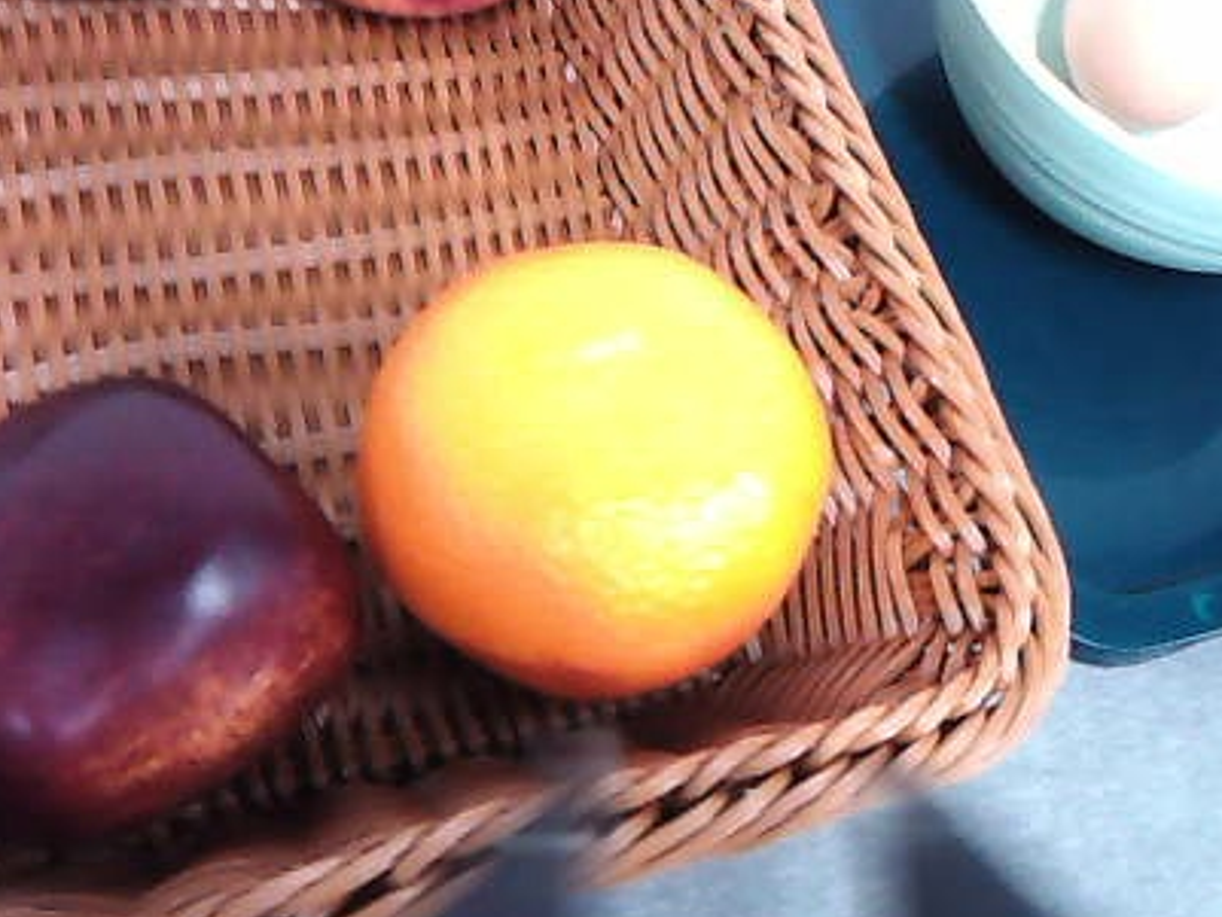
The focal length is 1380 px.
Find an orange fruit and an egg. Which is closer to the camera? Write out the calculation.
Orange fruit: at (595, 434), depth ≈ 20.7 cm
Egg: at (1156, 1), depth ≈ 35.7 cm
Comparison: 20.7 < 35.7
Answer: orange fruit
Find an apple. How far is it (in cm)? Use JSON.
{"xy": [114, 601], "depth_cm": 18.2}
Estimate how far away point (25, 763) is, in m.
0.18
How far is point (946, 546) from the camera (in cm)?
22.9
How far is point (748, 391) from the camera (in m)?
0.21
